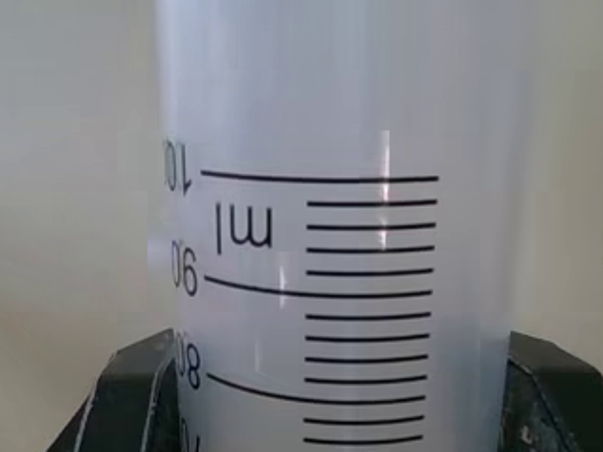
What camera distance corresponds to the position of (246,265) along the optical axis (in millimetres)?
70

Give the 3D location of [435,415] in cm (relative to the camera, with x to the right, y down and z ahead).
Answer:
(1.3, 1.8, 7.2)

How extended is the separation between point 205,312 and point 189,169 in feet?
0.047

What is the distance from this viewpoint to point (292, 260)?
69mm

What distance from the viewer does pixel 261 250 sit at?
0.070 metres

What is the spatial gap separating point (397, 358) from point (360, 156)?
0.062 feet

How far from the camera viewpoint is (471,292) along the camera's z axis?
7.2cm

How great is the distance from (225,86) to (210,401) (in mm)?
31

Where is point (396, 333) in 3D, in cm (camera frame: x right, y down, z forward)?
(0.9, 1.0, 7.0)

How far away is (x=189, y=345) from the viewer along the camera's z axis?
77mm

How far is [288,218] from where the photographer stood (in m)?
0.069

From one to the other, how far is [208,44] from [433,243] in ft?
0.090

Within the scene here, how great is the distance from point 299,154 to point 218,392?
0.083ft

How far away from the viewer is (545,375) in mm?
76

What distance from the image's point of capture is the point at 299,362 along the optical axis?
0.229 ft

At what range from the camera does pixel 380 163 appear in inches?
2.69

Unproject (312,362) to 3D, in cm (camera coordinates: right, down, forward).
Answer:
(0.1, 1.3, 7.0)
